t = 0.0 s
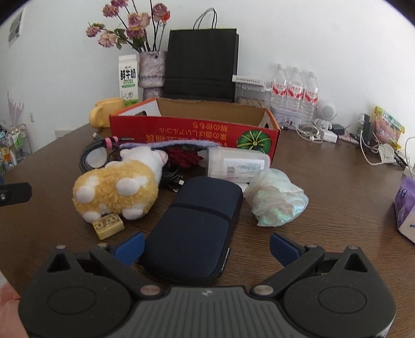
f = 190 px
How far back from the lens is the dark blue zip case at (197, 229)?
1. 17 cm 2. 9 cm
1
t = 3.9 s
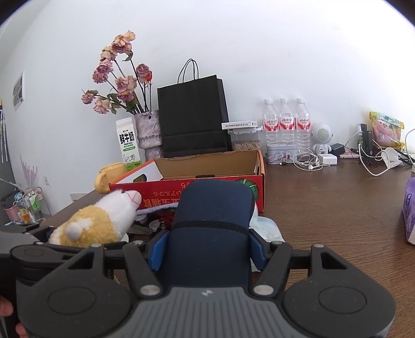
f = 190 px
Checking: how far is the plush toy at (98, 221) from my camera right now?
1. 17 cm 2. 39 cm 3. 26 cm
1
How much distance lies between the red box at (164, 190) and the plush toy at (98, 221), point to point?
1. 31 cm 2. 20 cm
2
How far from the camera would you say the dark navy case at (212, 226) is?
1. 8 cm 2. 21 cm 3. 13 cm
3
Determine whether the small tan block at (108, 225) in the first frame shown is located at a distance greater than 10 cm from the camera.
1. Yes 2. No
1
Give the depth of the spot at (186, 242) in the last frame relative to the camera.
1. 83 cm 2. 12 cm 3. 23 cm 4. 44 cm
2
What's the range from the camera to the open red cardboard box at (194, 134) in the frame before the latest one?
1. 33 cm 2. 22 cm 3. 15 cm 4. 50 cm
1
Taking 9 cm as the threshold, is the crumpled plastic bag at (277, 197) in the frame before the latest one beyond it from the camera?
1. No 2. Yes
2
